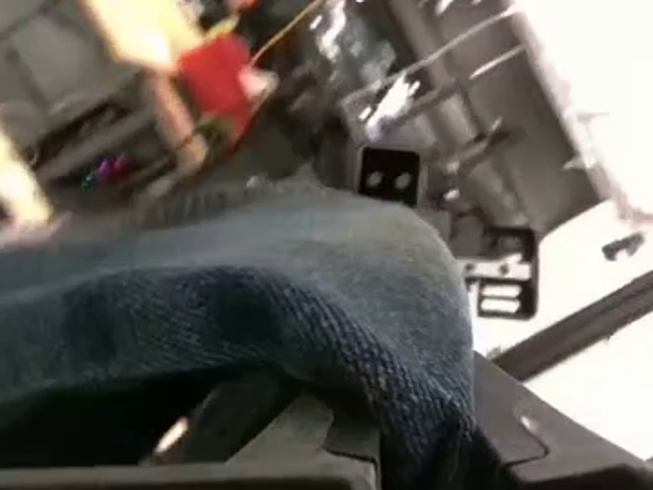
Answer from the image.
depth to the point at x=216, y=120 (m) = 2.32
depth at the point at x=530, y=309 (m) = 0.37
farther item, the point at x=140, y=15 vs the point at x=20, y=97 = point at x=20, y=97
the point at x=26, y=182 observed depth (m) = 0.88
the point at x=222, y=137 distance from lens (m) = 2.32
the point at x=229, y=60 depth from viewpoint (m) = 2.33
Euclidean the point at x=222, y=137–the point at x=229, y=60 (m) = 0.30
